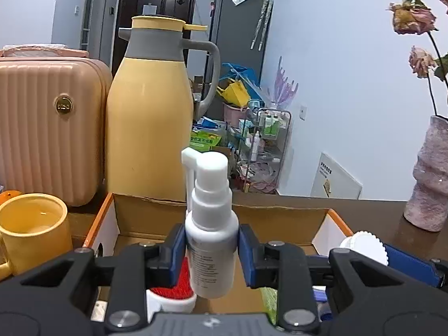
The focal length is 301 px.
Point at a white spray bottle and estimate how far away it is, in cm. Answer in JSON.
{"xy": [211, 234], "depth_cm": 12.9}
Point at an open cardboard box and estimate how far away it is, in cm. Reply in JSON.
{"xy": [160, 216], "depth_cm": 41.3}
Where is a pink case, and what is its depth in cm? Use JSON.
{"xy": [21, 123], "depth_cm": 38.3}
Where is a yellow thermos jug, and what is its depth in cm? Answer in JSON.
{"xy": [150, 114], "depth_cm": 41.4}
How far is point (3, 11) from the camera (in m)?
2.030
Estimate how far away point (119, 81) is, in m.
0.410
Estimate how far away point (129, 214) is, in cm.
40.7
